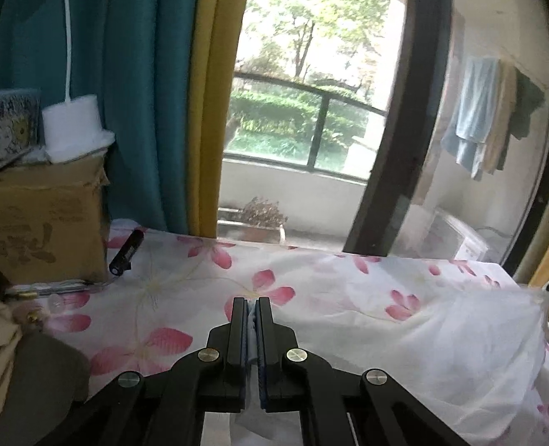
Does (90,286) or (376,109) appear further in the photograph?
(376,109)

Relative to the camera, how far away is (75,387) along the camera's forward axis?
11.9 cm

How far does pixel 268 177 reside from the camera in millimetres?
1776

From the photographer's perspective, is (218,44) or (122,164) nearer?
(218,44)

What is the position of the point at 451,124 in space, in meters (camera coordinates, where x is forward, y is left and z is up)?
(1.288, -1.154, 0.642)

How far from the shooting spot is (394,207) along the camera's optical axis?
1.580ft

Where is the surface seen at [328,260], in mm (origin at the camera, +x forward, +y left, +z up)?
(427, -92, -62)

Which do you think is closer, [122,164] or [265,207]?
[122,164]

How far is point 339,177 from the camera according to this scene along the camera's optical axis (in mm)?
1909

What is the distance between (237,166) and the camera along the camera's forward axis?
1706 mm

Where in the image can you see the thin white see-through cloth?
[440, 347]

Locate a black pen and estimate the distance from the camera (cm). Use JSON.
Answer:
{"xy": [126, 251], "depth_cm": 29.3}

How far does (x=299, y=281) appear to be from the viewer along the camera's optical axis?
36.0 cm

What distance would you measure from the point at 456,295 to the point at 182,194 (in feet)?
1.719

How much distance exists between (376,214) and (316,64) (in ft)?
5.026

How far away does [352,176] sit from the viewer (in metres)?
2.003

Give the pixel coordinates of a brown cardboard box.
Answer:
(18,230)

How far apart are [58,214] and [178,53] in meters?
0.200

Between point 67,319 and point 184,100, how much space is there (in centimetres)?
26.8

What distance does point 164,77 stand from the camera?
22.8cm
